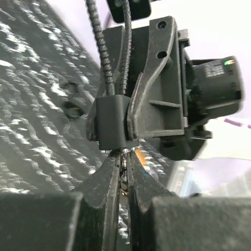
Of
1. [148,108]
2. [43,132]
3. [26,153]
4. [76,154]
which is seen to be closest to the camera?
[148,108]

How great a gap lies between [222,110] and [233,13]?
466 mm

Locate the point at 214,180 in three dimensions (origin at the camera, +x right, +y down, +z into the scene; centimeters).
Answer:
(35.0, 21.5, 88.5)

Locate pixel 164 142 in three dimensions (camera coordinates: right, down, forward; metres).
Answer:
(0.053, 0.022, 0.308)

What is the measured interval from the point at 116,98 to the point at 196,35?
2.078 ft

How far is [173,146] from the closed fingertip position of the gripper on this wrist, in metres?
0.170

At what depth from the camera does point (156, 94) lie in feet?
0.571

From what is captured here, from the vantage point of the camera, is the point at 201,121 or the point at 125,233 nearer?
the point at 201,121

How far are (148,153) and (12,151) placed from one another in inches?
17.16

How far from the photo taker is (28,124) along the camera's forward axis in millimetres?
492

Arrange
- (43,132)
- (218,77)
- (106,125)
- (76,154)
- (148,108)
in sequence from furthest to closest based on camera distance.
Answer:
(76,154) → (43,132) → (218,77) → (148,108) → (106,125)

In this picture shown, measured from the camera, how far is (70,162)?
521 mm

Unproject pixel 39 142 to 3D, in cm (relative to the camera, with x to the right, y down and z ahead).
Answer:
(-18.5, 3.7, 49.0)

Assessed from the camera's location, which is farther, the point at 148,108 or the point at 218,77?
the point at 218,77

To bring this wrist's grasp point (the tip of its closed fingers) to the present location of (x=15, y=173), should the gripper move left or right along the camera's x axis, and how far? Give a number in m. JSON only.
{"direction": "left", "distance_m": 0.205}

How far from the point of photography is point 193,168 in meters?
0.900

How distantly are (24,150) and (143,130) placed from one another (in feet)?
1.276

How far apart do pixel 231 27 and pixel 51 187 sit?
2.038 feet

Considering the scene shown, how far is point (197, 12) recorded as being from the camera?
2.104ft

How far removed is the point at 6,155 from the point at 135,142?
0.372m

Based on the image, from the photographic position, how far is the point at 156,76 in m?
0.162

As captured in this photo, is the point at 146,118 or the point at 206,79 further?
the point at 206,79

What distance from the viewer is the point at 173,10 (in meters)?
0.662

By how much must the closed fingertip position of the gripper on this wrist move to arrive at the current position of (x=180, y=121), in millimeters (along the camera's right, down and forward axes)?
(46, -22, 36)

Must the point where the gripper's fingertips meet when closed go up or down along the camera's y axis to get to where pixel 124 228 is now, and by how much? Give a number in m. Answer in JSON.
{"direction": "down", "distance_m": 0.228}

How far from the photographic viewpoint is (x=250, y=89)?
2.227 feet

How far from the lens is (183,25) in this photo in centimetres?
67.1
